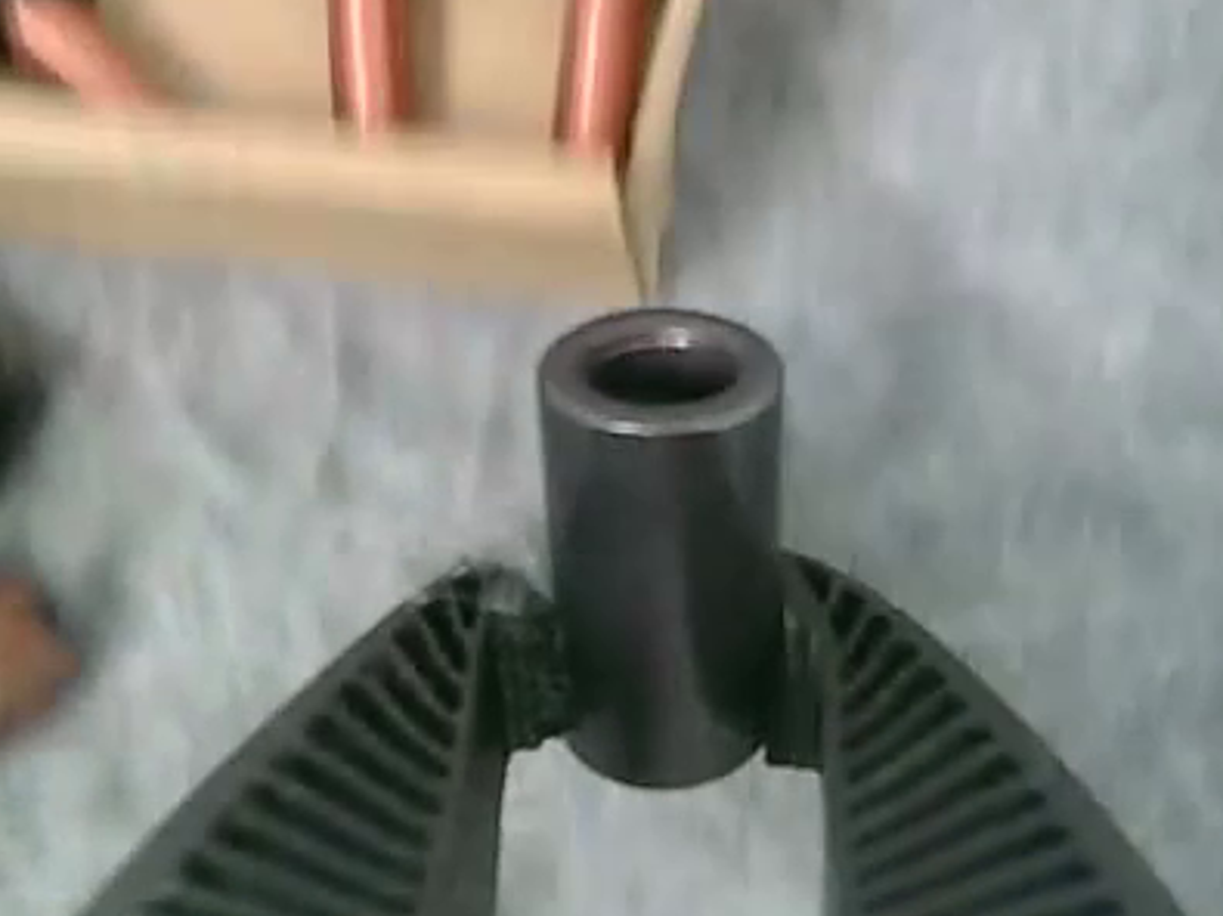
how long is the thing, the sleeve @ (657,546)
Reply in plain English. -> Best guess, 0.041 metres.
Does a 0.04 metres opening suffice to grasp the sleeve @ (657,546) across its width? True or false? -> true
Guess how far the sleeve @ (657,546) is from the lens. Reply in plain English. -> Maybe 0.106 metres.
